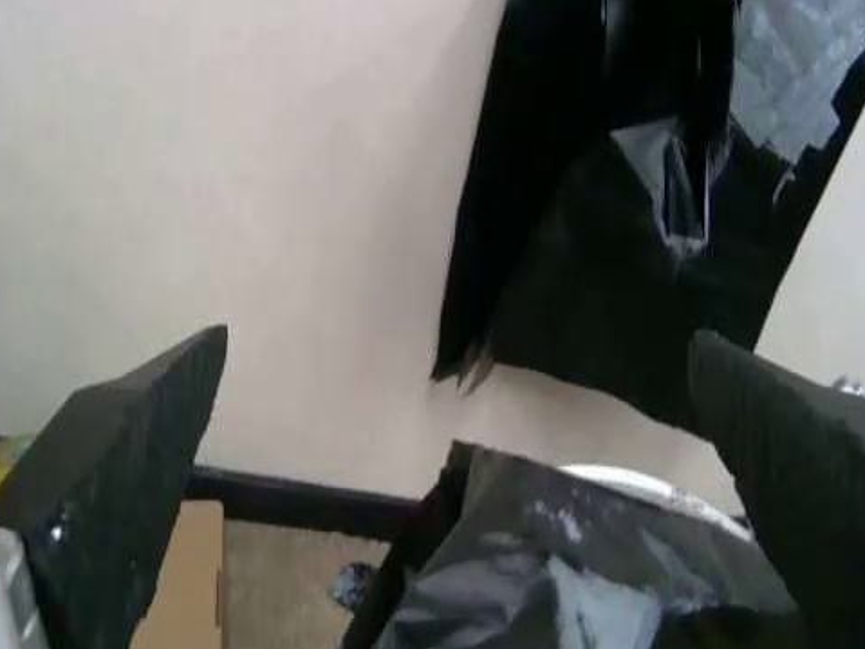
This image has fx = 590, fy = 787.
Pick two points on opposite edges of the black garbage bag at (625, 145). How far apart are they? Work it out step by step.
Actual span ≈ 28.6 cm
Edge pixels: (481, 113), (823, 189)
Span in the image = sqrt((823 - 481)^2 + (189 - 113)^2) = 350 px
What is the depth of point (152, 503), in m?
0.10
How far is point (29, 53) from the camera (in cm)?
47.2
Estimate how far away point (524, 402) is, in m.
0.64
